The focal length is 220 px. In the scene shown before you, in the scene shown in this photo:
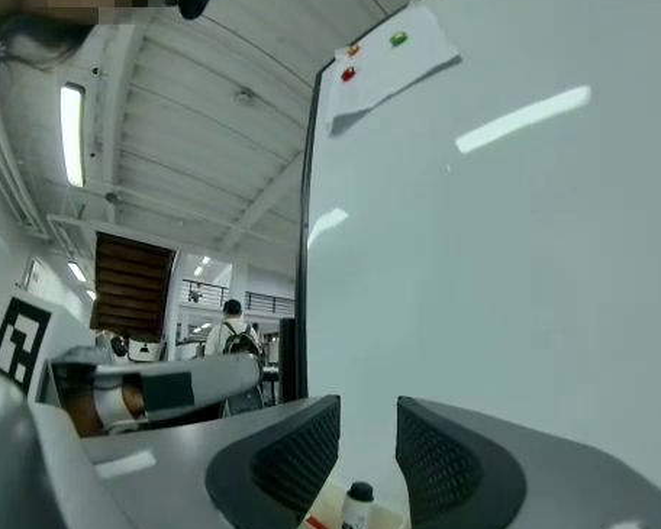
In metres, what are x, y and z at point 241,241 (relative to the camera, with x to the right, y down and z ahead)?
(-1.275, -0.347, 3.129)

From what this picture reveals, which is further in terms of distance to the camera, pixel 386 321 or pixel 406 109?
pixel 406 109

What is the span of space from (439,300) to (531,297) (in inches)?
2.23

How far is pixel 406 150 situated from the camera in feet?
0.60

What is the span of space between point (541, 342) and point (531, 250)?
0.05m

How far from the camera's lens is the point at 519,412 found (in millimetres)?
74

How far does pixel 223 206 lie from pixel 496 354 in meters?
2.95

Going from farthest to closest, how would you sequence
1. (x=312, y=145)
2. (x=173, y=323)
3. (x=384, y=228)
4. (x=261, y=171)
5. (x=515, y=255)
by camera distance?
1. (x=173, y=323)
2. (x=261, y=171)
3. (x=312, y=145)
4. (x=384, y=228)
5. (x=515, y=255)

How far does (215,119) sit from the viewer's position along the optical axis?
5.149ft

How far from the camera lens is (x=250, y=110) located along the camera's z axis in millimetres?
1536

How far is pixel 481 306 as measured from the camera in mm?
109

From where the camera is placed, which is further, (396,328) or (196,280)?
(196,280)

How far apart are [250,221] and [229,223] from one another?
41.1cm

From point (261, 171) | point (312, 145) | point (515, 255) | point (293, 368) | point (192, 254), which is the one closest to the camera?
point (515, 255)

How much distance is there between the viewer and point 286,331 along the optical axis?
238mm

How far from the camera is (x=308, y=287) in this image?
241 mm

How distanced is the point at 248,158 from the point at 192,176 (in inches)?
25.80

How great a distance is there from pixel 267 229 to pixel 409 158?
3050 millimetres

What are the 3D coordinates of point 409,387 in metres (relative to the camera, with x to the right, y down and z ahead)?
(0.053, 0.085, 0.128)

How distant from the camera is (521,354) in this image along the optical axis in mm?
84

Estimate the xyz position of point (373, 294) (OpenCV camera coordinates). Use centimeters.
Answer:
(3.4, 2.4, 17.3)

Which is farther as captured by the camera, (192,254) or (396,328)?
(192,254)

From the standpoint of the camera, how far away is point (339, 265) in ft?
0.69
